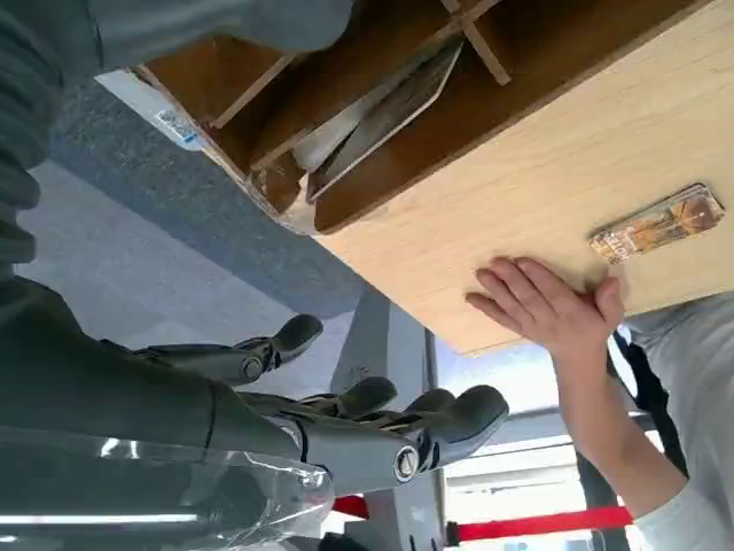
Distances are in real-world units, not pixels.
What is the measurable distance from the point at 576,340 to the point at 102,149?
1.311 m

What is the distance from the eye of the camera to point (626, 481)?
2.264ft

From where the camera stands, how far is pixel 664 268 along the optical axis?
1.590 feet

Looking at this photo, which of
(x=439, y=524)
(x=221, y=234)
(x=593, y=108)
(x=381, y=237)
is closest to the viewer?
(x=593, y=108)

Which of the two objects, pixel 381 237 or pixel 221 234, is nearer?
pixel 381 237

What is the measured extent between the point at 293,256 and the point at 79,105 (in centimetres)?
77.0

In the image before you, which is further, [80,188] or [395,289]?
[80,188]

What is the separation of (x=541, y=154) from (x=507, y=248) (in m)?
0.115

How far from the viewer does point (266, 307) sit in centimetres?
203.6

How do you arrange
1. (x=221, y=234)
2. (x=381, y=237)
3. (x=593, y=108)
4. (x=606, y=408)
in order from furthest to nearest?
(x=221, y=234)
(x=606, y=408)
(x=381, y=237)
(x=593, y=108)

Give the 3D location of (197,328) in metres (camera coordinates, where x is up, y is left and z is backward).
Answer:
(-0.238, 0.754, -2.209)

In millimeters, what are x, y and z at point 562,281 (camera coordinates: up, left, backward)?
(-6, -193, -487)

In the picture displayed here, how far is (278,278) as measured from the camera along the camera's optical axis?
6.097 ft

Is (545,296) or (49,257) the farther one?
(49,257)

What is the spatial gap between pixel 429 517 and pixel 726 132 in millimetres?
1149

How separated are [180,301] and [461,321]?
1672mm

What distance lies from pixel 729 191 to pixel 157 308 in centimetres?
203.4

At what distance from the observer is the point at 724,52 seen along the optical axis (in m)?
0.292

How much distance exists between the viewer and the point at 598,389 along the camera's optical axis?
0.612 metres

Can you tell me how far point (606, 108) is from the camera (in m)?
0.326

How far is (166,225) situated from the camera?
1.607 m

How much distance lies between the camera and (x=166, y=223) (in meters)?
1.592

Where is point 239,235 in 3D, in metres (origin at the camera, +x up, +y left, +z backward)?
(0.131, 0.424, -1.647)
